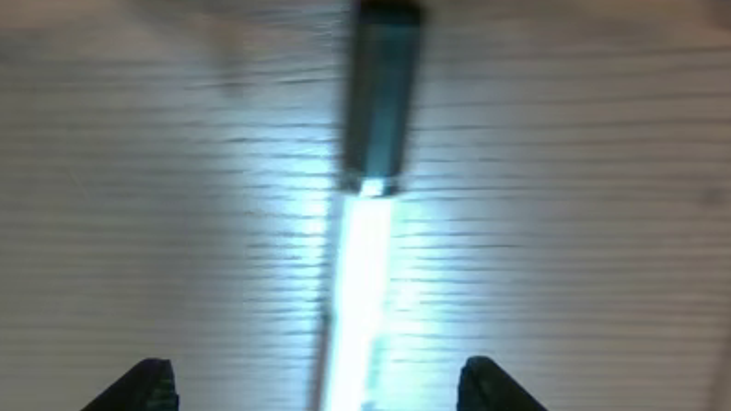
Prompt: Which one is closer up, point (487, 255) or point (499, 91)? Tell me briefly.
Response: It's point (499, 91).

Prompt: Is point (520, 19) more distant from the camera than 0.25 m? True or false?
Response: false

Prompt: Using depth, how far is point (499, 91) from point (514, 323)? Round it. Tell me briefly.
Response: 0.07 m

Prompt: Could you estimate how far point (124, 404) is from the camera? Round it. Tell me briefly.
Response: Looks like 0.07 m.

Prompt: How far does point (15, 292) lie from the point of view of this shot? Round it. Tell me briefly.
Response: The depth is 0.15 m.

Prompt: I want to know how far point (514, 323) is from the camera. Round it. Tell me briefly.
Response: Its depth is about 0.17 m.

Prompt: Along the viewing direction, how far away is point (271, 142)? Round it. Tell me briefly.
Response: I'd say 0.13 m.

